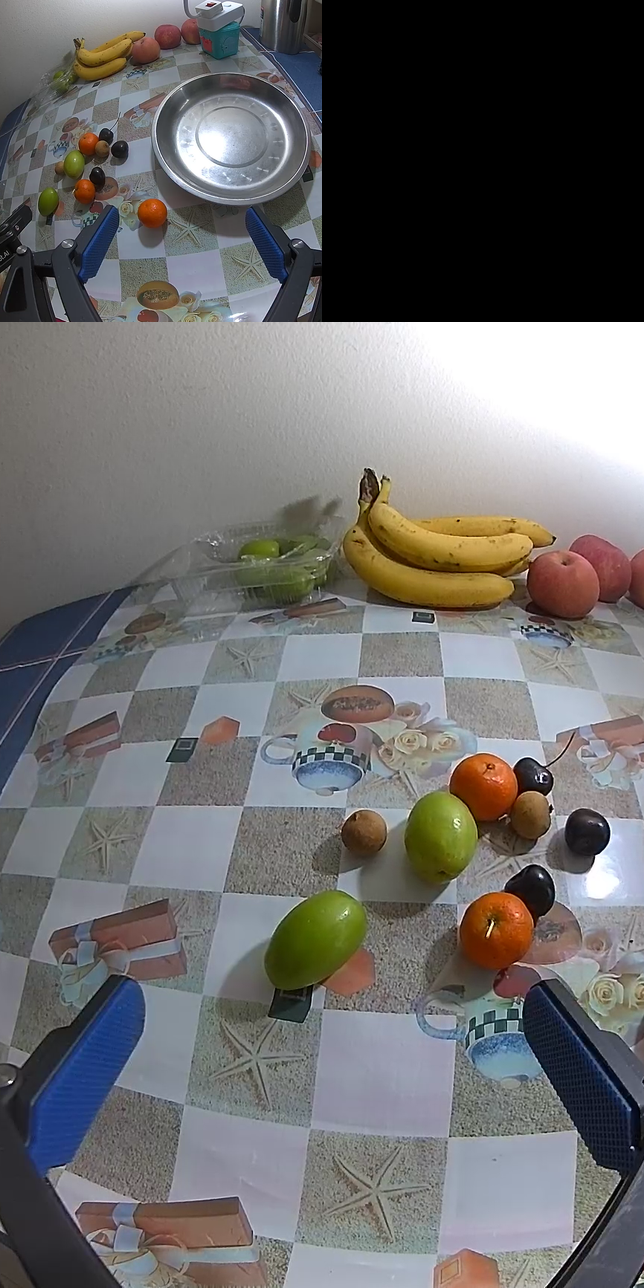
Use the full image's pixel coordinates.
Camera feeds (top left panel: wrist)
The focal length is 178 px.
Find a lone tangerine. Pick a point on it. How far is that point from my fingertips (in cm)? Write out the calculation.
Where the fingertips would meet: at (182, 208), depth ≈ 12.9 cm
Lone tangerine: at (152, 213), depth ≈ 19.8 cm
Ahead = object depth - fingertip depth = 19.8 - 12.9 = 6.9 cm
Right of the fingertips ≈ -3.4 cm
Down from the fingertips ≈ 2.6 cm
Total distance = √(ahead² + right² + down²) = √(6.9² + (-3.4)² + 2.6²) = 8.1 cm
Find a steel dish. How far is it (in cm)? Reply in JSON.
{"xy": [301, 122], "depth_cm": 21.9}
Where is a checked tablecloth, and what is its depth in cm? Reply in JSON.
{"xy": [190, 266], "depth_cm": 18.8}
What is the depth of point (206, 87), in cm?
29.9
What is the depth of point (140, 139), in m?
0.29
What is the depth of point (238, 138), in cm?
26.1
